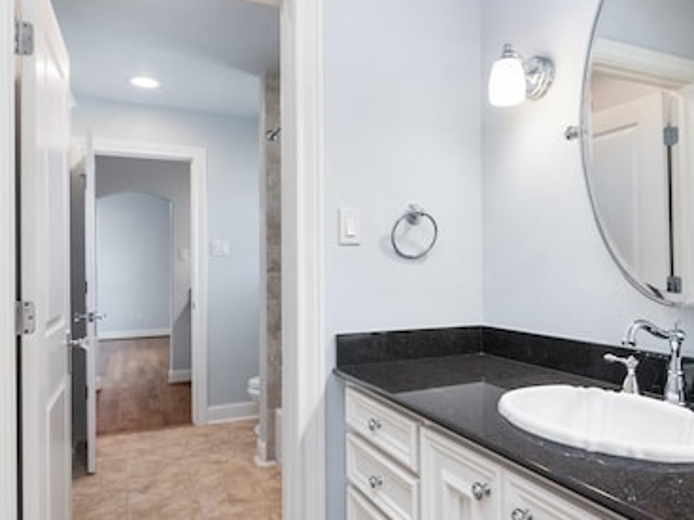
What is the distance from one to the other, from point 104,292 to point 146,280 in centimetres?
60

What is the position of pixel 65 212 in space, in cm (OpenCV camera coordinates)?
(-100, -17, 191)

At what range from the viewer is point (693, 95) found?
117 centimetres

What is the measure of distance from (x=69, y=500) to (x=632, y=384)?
189cm

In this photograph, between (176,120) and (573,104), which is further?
(176,120)

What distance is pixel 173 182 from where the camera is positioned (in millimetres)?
6382

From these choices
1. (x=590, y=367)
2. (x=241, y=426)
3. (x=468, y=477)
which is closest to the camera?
(x=468, y=477)

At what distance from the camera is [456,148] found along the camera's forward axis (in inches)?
70.6

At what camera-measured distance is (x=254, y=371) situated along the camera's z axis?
4041 millimetres

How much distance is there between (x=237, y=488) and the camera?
2701mm

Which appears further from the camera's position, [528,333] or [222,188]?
[222,188]

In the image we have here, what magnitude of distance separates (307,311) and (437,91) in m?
0.87

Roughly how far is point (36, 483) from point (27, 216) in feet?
2.30

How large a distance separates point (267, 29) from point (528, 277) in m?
1.81

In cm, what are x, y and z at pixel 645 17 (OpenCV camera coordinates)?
(76, -62, 128)

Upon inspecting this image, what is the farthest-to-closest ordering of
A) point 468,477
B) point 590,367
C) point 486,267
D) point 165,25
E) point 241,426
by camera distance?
point 241,426 → point 165,25 → point 486,267 → point 590,367 → point 468,477

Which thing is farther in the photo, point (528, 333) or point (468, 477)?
point (528, 333)

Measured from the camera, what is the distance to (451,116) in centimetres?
179

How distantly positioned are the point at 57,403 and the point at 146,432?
215cm

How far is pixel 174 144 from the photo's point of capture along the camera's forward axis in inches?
150

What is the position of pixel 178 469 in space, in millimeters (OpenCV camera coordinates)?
(-938, 1181, 2973)

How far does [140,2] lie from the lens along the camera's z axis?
237 centimetres

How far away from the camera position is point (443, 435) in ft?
3.52
